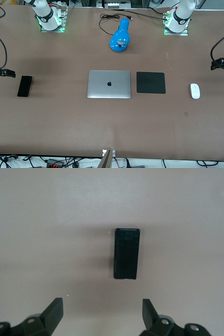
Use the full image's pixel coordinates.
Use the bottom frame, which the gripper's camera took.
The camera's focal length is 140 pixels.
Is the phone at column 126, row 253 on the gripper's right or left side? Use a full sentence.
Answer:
With respect to the fingers, the phone at column 126, row 253 is located on the right.
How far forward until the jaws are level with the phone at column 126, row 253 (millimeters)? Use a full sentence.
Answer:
Ignoring sideways offset, the phone at column 126, row 253 is ahead of the fingertips along the approach axis by 238 mm.
